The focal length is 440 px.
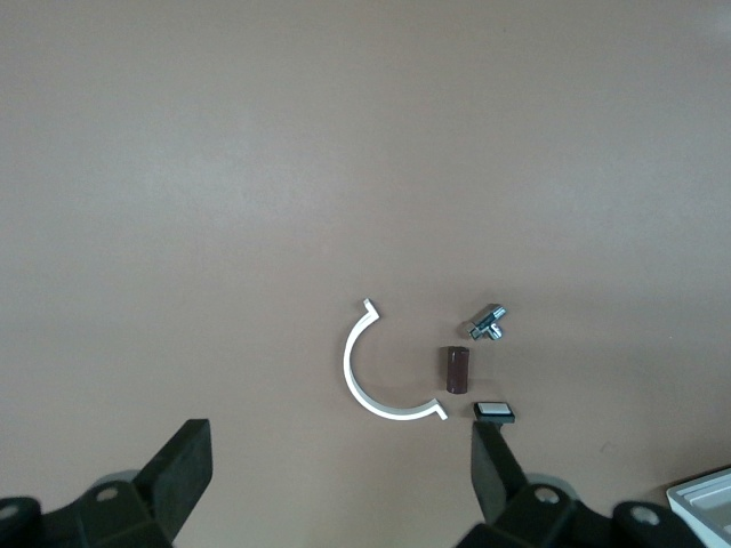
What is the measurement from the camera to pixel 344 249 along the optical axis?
0.61 meters

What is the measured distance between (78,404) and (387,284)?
0.48m

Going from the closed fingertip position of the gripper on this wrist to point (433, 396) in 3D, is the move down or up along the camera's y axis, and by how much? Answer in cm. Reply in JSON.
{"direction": "down", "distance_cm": 10.7}

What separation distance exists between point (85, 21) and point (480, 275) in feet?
2.05

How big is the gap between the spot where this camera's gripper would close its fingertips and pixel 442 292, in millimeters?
470

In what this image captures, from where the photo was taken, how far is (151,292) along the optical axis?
618mm

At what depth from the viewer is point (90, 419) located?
0.64 meters

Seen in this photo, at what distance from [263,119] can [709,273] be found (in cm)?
65.4

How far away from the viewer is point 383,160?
59.7 centimetres

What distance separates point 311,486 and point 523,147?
570 millimetres

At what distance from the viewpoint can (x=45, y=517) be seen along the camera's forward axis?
10.3cm

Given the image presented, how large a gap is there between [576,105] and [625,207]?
0.15 metres

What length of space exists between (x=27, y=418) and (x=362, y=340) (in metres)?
0.50

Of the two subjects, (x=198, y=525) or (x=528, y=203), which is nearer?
(x=528, y=203)

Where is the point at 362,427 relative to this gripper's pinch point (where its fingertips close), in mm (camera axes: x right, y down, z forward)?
(1, 153, 477)

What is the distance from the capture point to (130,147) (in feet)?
1.95

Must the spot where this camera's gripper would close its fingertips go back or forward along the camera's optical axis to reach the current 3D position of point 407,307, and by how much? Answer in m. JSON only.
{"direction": "forward", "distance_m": 0.457}

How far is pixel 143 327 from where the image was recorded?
624 millimetres

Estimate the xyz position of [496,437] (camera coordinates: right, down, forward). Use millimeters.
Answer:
(40, 50, 138)

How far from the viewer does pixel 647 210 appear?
0.61 meters

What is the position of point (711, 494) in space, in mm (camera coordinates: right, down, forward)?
(487, 308, 626)

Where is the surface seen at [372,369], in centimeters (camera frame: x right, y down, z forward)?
(0.5, 12.9, 63.1)

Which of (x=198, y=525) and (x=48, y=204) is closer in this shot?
(x=48, y=204)

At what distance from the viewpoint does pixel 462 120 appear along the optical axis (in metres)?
0.59

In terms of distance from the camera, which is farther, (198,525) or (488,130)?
(198,525)
